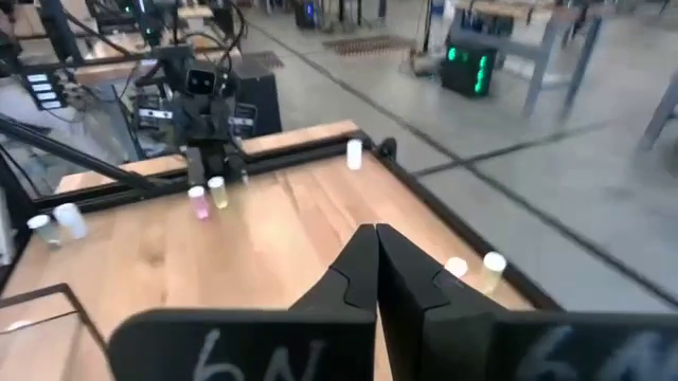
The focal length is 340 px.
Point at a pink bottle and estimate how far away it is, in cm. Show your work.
Location: (196, 192)
Edge pixels: (194, 186), (203, 218)
Apparent span = √((203 - 194)² + (218 - 186)²) = 33 px
True span ≈ 6.4 cm
Distance = focal length × true span / apparent span = 340 × 6.4 / 33 = 65.9 cm
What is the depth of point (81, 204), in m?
0.688
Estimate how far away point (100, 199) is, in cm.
70.1
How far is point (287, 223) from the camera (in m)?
0.643
